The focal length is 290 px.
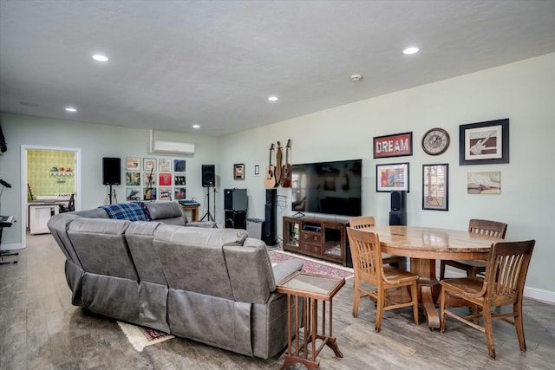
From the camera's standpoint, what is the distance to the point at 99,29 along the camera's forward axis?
2434 mm

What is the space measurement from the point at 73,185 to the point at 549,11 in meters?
10.4

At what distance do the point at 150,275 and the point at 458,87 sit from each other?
3.91 meters

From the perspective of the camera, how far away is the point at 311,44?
8.94 ft

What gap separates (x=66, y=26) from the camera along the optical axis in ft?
7.82

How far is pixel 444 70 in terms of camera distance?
3.33 metres

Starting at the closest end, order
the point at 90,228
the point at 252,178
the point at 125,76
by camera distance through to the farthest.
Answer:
1. the point at 90,228
2. the point at 125,76
3. the point at 252,178

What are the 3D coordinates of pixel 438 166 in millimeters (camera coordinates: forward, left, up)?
(3715, -2057, 233)

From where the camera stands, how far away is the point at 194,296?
2.05 meters

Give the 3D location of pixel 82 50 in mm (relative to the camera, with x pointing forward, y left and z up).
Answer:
(2818, 1888, 1304)

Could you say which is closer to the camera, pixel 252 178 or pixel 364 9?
pixel 364 9

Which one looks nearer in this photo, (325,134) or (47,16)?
(47,16)

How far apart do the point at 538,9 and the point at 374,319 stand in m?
2.78

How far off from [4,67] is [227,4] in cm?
282

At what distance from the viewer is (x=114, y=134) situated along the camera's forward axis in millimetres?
6559

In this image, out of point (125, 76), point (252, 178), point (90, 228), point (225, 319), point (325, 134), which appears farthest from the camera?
point (252, 178)

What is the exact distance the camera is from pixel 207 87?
395 cm

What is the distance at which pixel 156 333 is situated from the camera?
232 cm

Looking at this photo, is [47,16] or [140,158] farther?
[140,158]

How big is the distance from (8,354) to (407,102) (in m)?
4.78

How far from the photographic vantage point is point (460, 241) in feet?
7.97

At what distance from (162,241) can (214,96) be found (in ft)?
9.50

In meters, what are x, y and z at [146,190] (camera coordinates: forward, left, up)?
(6.98, 3.14, -0.13)
